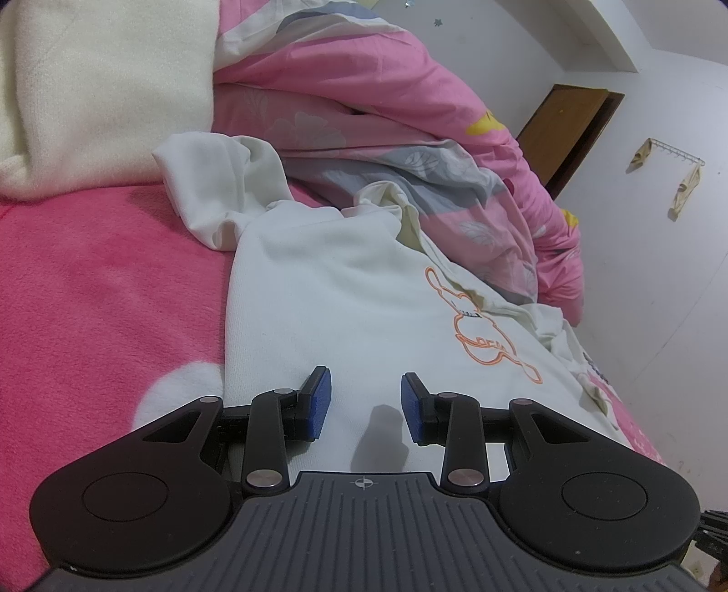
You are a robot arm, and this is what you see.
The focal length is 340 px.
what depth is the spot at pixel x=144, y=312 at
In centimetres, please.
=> roughly 11.6 cm
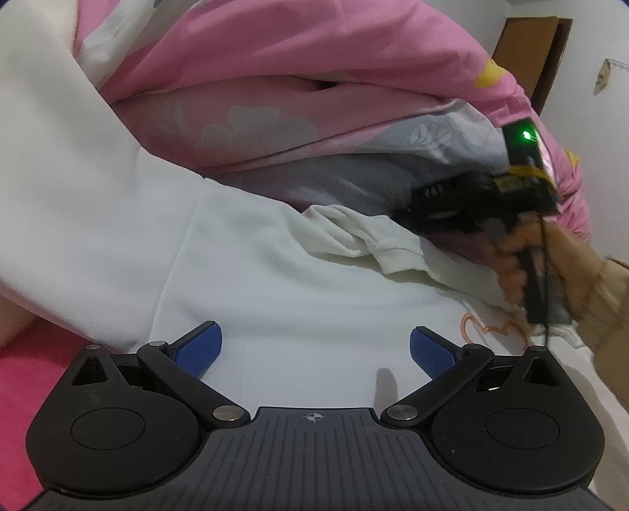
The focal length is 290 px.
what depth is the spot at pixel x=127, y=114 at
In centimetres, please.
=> roughly 17.3 cm
